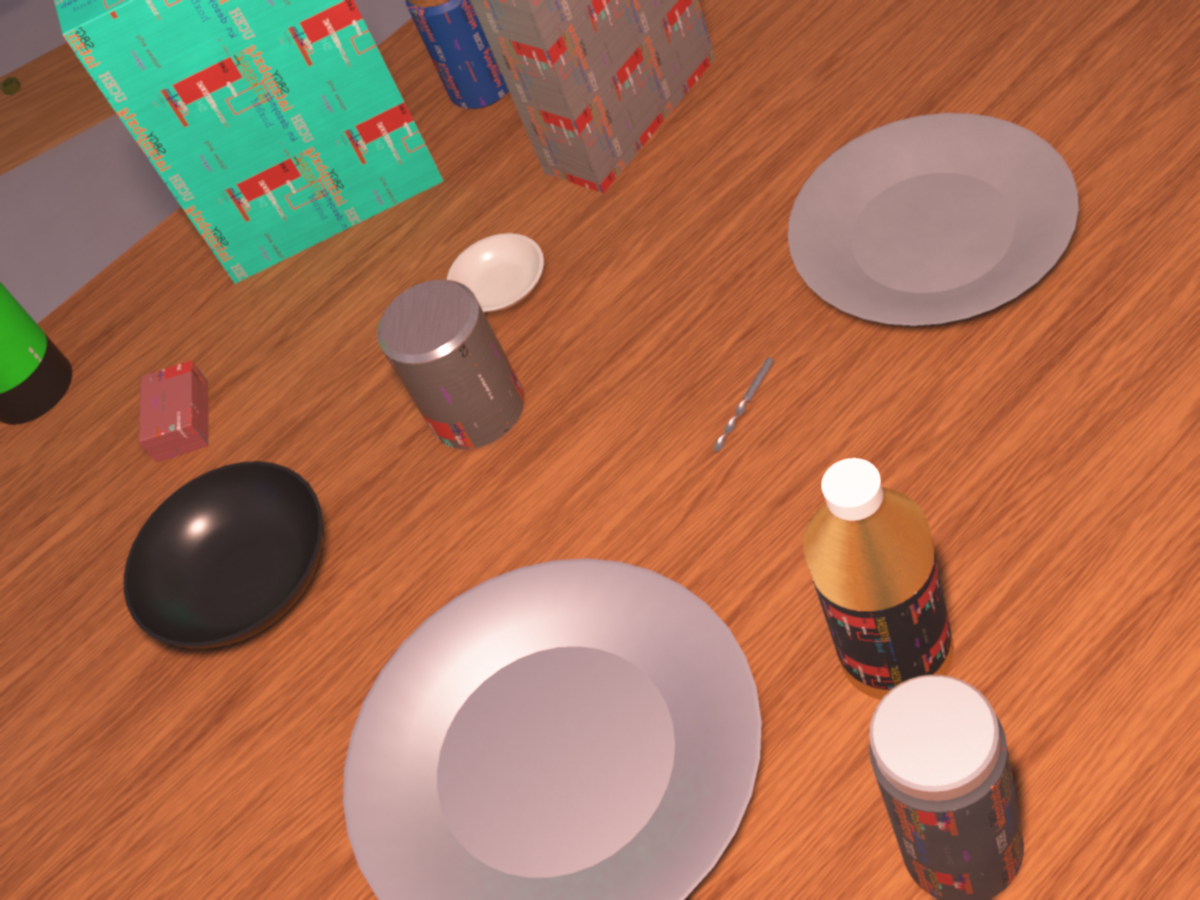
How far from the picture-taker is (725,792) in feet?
3.00

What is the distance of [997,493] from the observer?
3.281 feet

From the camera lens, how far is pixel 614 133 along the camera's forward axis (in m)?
1.24

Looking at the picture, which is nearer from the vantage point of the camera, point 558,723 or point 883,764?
point 883,764

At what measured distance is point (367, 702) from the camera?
40.02 inches

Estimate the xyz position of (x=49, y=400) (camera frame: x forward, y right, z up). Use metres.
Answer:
(1.288, -0.451, 0.041)

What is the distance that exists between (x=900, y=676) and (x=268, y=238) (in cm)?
66.6

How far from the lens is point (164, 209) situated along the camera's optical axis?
2702 mm

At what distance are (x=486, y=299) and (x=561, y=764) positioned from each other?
0.41 metres

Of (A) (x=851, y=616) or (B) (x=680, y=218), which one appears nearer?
(A) (x=851, y=616)

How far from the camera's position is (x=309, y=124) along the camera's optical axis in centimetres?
123.5

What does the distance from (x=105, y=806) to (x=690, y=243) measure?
582 mm

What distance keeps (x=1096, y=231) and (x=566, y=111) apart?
398mm

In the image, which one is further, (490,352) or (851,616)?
(490,352)

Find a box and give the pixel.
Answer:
[173, 411]

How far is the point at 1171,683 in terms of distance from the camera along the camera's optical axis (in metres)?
0.90

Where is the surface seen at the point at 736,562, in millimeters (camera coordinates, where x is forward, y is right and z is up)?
(1024, 89, -73)

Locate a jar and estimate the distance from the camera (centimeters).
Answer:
(947,787), 73.8 centimeters

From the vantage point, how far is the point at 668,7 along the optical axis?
123.9 cm
